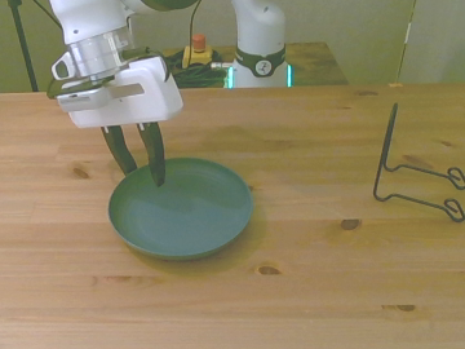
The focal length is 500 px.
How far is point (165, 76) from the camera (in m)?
0.634
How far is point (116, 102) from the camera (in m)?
0.682
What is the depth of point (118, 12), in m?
0.661
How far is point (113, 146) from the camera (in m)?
0.738
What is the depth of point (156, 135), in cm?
69.2
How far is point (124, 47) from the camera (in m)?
0.658
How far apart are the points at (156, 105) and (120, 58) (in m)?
0.079
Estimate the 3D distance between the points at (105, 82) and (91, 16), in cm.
8.7
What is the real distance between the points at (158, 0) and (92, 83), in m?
0.148
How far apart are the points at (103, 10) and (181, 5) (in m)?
0.100
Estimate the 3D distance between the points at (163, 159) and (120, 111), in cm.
9.1
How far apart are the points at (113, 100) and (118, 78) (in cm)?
3.8
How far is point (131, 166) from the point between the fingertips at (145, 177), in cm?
3.3
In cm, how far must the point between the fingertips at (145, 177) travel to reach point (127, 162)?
3.7
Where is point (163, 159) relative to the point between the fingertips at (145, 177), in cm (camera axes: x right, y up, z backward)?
2.8, 2.8, 2.9
